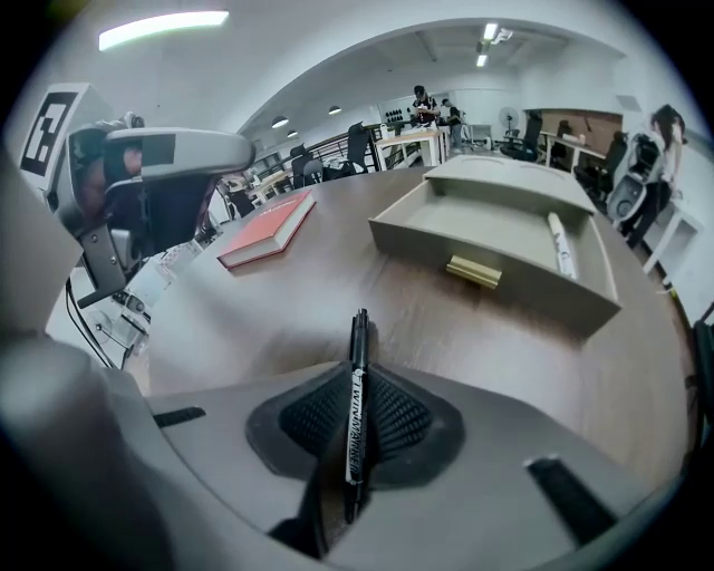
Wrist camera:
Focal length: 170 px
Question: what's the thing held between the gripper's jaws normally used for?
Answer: writing or marking

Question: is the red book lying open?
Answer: no, it's closed.

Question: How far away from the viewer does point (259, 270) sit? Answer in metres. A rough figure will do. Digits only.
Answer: 0.26

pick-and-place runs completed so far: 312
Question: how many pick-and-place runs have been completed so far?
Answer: 312 runs

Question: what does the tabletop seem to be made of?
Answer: wood or wood-look laminate

